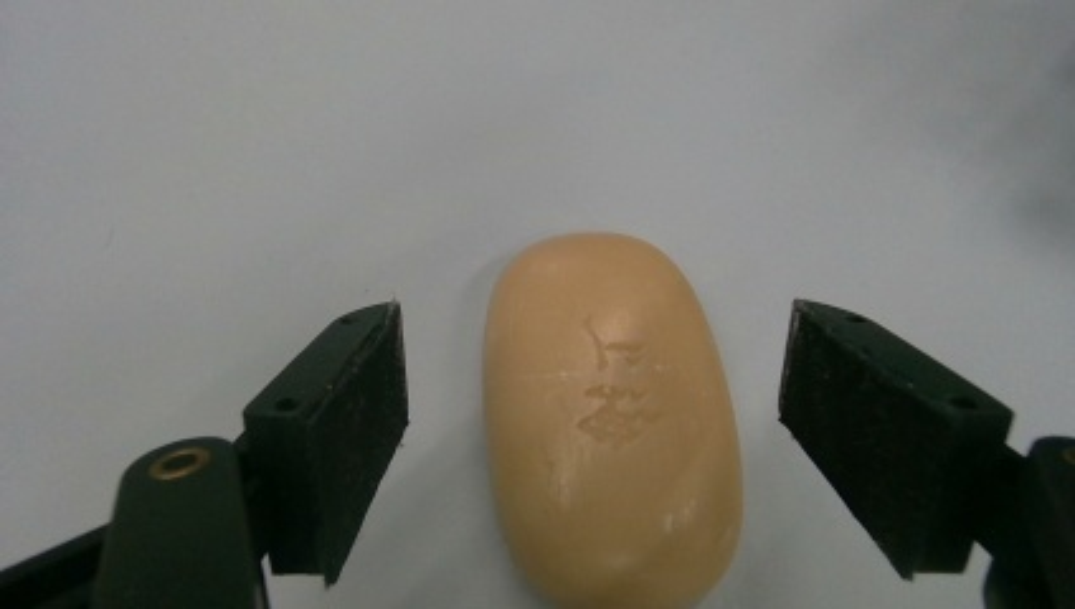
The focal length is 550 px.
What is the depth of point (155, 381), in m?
0.144
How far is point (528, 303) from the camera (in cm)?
13.6
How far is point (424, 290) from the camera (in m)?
0.159
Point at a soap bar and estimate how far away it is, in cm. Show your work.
Position in the image: (609, 419)
Edges: (486, 437), (728, 408)
Span in pixels = sqrt((728 - 486)^2 + (437 - 408)^2) = 244 px
True span ≈ 5.5 cm
Distance = focal length * true span / span in pixels = 550 * 5.5 / 244 = 12.4 cm
